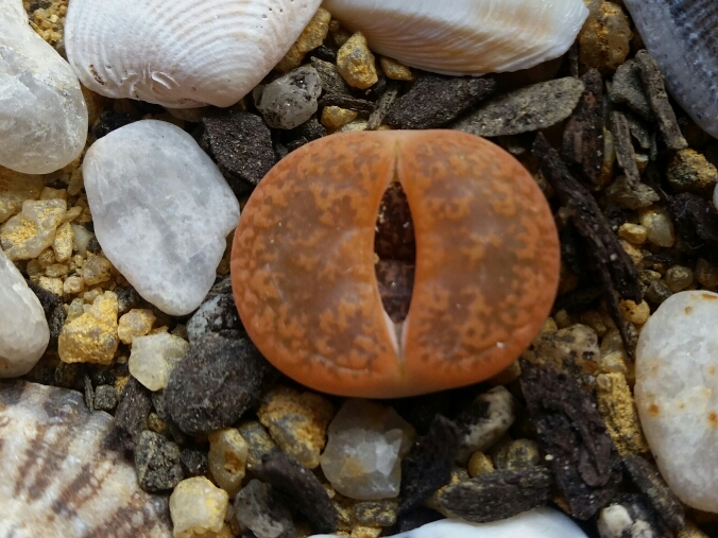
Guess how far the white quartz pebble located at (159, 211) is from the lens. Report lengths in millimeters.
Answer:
around 87 mm
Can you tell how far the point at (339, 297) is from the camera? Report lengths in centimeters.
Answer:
around 8 cm
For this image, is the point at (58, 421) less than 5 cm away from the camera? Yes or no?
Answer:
no
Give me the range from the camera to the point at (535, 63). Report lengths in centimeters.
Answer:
around 9 cm
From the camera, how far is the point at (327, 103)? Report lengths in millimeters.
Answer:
around 90 mm
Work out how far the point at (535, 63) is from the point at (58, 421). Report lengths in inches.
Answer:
around 2 in
